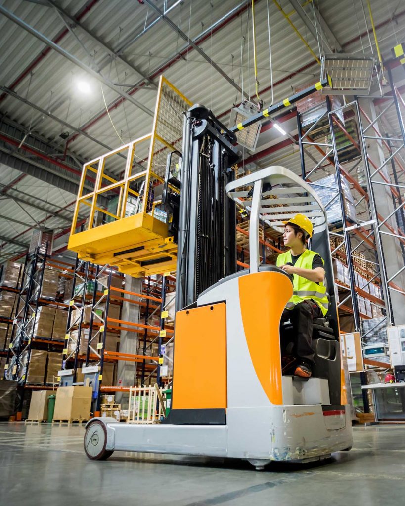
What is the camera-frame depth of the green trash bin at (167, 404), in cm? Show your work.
Edge pixels: (167, 389), (167, 416)
Actual size parallel to the image plane: about 28.5 cm
Size in pixels = 416 - 389 = 27 px
Focal length: about 390 px
Depth = focal length * actual size / size in pixels = 390 * 28.5 / 27 = 411.7 cm
